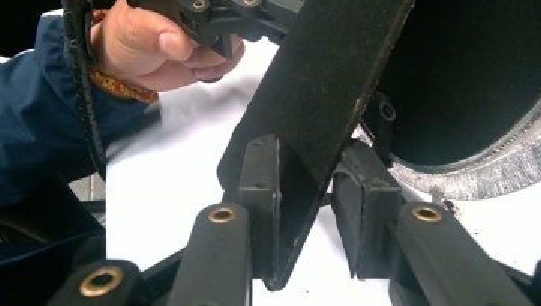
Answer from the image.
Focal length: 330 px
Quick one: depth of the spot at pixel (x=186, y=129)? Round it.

~28 centimeters

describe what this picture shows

A black gripper's jaws are on either side of a flat black piece over a white surface, with a person's hand on black hardware at the upper left and a round, grey-rimmed object with a dark inside on the right.

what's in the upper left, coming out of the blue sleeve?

It's a person's hand.

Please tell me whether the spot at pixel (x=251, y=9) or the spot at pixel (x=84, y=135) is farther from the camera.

the spot at pixel (x=84, y=135)

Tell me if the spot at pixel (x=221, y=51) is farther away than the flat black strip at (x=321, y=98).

yes

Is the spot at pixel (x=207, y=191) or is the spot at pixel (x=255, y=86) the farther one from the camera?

the spot at pixel (x=255, y=86)

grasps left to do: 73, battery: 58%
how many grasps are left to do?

There are 73 grasps left.

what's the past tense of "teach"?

taught

